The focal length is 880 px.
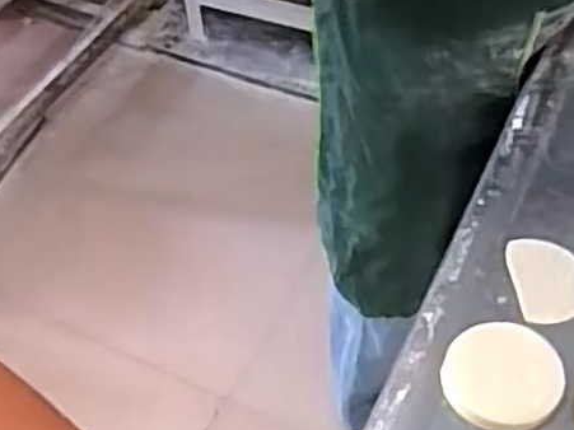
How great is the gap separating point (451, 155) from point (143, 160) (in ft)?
4.246

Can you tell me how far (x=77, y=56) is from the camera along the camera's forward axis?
7.130 feet

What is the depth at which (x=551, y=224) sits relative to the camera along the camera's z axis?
803 millimetres

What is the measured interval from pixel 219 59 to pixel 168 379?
3.131 feet

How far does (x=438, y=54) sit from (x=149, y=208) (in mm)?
1312

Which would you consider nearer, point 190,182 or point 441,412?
point 441,412

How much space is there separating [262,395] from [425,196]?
749 millimetres

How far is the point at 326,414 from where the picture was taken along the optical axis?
162.5 centimetres

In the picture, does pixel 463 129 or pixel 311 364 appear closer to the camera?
pixel 463 129

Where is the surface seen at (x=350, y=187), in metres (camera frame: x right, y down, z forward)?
(0.079, -0.034, 1.101)

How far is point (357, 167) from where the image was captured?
1.072 metres

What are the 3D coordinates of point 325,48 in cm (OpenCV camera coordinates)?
(4.3, -19.0, 100.2)

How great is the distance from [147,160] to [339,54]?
125.1 cm

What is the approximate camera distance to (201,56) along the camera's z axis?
7.548 feet

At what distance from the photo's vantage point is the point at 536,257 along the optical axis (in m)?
0.779

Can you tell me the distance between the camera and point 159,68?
229.7cm

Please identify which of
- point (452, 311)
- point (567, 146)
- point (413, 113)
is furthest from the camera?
point (413, 113)

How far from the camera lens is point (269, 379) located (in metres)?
1.692

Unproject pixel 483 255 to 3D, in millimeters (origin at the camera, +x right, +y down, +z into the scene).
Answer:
(171, 35, 774)

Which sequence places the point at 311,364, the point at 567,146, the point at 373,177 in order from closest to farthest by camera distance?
the point at 567,146 < the point at 373,177 < the point at 311,364

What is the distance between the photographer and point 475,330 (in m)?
0.707

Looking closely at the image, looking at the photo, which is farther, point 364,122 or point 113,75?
point 113,75

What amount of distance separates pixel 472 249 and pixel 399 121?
238 millimetres
